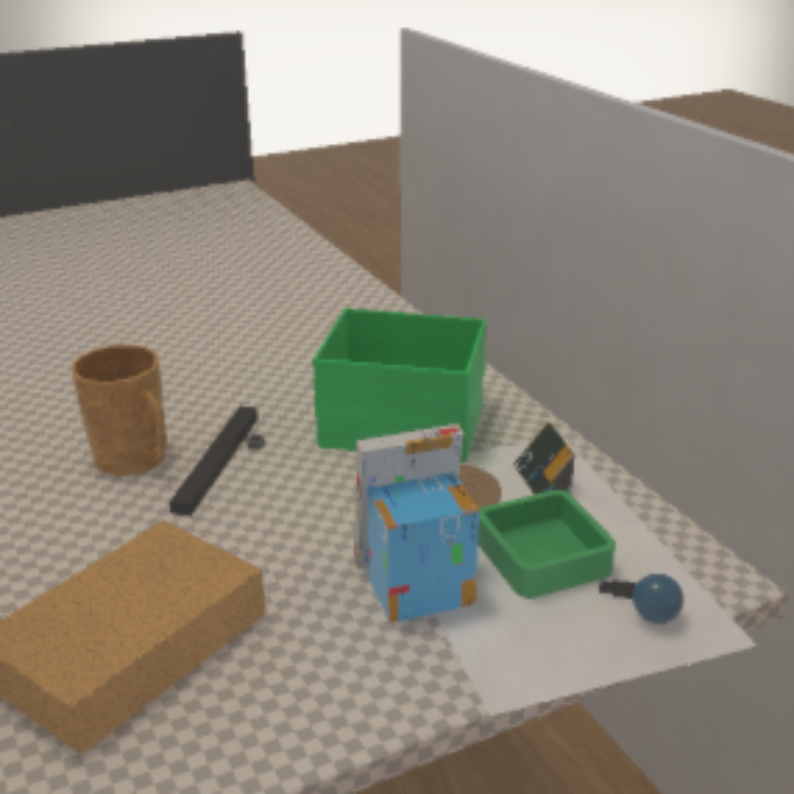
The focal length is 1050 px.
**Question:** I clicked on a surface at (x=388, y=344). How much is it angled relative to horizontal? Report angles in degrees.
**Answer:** 90 deg

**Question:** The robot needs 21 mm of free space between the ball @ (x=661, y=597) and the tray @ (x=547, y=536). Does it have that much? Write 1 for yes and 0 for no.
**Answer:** 1

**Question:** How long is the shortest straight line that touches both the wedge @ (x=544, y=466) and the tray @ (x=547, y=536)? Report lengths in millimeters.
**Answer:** 33 mm

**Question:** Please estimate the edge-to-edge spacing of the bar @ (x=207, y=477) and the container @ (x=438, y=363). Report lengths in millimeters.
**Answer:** 86 mm

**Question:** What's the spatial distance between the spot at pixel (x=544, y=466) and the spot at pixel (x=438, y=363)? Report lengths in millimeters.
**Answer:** 217 mm

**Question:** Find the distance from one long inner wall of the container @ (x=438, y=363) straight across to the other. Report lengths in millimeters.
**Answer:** 132 mm

